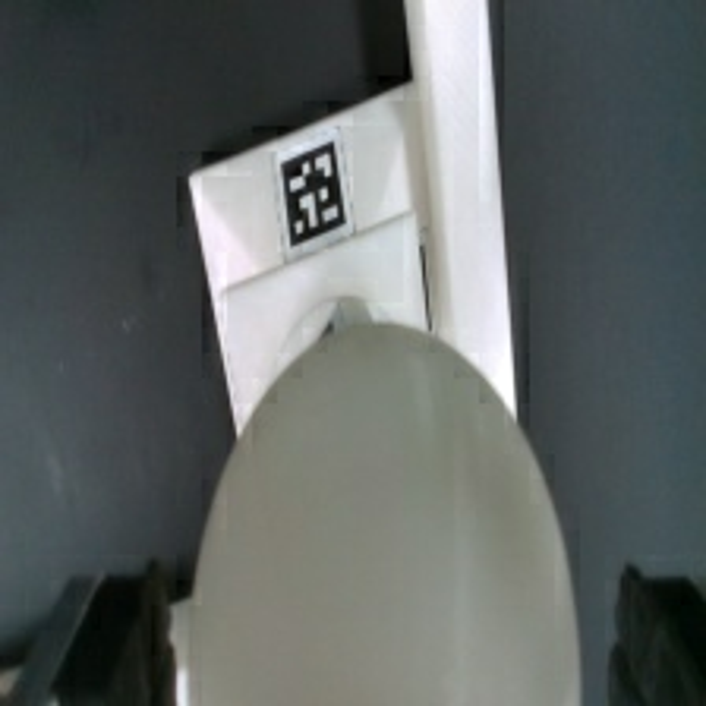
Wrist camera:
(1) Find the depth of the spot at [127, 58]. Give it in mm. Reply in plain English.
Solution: It's roughly 179 millimetres from the lens.
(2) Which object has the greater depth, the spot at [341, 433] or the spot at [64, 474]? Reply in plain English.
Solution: the spot at [64, 474]
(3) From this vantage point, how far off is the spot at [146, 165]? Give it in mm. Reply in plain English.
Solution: Approximately 185 millimetres.
